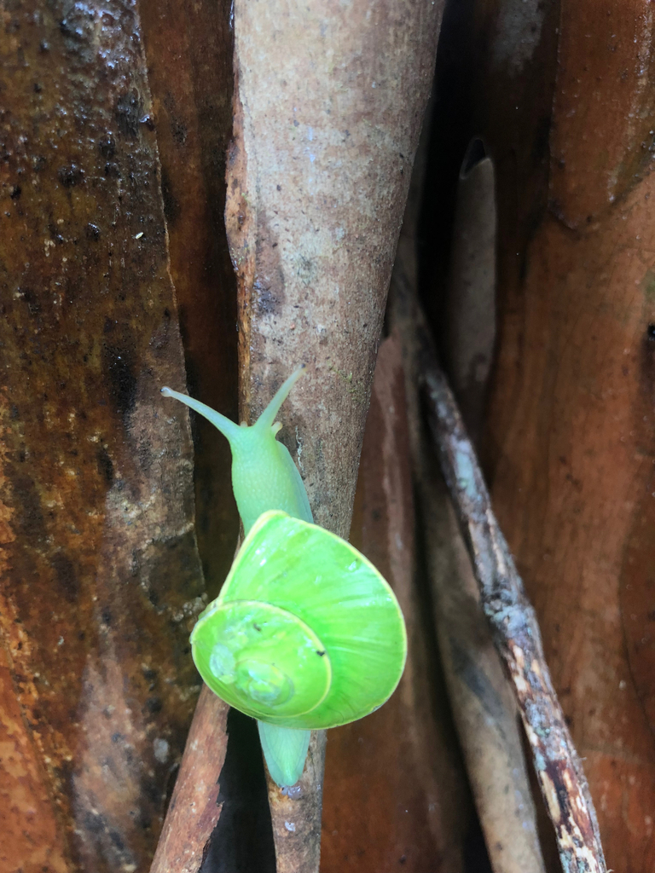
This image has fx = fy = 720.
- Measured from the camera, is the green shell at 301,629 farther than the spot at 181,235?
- no
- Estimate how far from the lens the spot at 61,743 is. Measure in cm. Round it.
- It's roughly 16 cm from the lens.
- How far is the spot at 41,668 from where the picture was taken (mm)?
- It's roughly 149 mm from the lens.
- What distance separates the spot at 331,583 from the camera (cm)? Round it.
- Looks like 11 cm.
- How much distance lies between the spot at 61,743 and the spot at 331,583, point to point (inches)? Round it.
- Best guess: 3 in.
